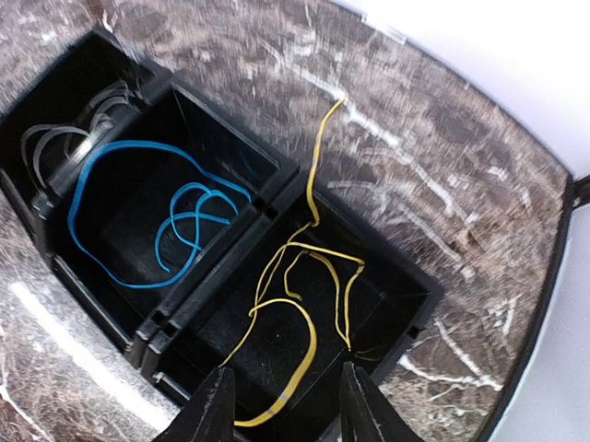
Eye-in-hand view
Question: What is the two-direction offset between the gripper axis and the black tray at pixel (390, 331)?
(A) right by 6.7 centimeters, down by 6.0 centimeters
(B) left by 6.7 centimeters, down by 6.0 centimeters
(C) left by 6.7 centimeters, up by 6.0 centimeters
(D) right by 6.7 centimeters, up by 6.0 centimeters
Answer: A

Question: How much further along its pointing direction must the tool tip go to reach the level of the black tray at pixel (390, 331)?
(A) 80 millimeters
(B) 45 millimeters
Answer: A

